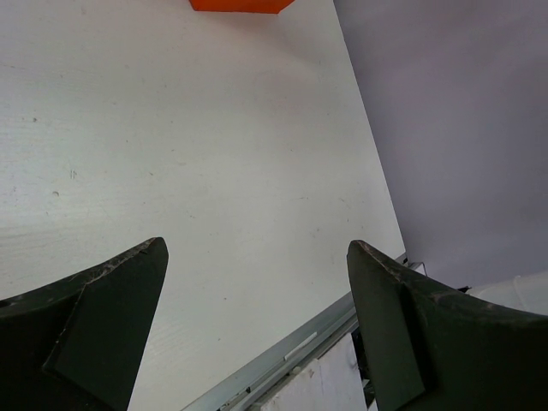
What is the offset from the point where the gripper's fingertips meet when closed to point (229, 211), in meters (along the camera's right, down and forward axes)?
(-0.036, -0.014, 0.216)

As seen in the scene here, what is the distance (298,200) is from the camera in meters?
0.470

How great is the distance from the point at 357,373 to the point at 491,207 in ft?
1.532

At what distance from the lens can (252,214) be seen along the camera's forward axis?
39.1 centimetres

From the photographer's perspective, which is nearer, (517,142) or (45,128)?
(45,128)

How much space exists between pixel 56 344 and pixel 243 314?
0.284m

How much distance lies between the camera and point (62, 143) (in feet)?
0.818

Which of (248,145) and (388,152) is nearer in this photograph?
(248,145)

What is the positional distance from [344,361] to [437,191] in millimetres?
472

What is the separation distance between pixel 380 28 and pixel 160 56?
2.075 ft

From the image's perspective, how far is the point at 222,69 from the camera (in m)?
0.410

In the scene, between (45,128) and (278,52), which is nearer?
(45,128)

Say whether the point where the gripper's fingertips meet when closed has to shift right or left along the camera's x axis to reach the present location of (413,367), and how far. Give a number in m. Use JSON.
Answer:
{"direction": "right", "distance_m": 0.041}

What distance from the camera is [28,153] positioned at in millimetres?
231

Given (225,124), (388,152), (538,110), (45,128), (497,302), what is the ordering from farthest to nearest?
(388,152) > (538,110) > (497,302) > (225,124) > (45,128)

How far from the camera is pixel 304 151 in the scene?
1.687 feet

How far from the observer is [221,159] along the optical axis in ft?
1.227

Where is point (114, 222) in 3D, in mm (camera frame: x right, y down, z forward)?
(-122, 11, 266)

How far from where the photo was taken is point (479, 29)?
0.669 m

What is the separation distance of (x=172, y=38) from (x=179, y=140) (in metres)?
0.120

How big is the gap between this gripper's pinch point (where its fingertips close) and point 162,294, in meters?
0.167

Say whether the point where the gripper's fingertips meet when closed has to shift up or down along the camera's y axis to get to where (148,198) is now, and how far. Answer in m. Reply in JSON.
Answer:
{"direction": "up", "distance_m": 0.026}

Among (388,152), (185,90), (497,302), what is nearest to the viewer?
(185,90)

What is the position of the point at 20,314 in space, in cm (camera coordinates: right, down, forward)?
(-4.9, 2.1, 6.6)

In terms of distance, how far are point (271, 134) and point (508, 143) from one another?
519 millimetres

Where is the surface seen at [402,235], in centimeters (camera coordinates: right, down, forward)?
(32.5, 6.5, 80.7)

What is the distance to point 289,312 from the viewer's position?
15.82 inches
